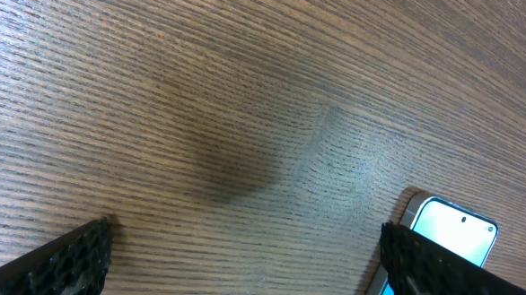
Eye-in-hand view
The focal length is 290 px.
Operator: left or right for the phone at (454, 227)
Robot: right
Operator: how far forward along the gripper's axis is the phone at (454, 227) relative to the finger tips
Report lengths in cm. No need to be exact.
Robot: 5 cm
